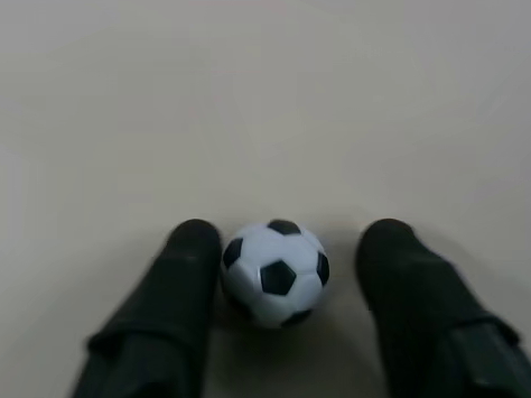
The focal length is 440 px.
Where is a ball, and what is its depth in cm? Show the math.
Pixel: (275, 272)
Edges: (249, 320), (296, 225)
Span in the image = √((296 - 249)² + (320 - 225)²) = 106 px
Actual span ≈ 2.2 cm
Depth = focal length · actual span / span in the image = 440 · 2.2 / 106 = 9.1 cm
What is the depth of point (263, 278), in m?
0.086
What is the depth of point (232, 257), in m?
0.090
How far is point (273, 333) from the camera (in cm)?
8.9
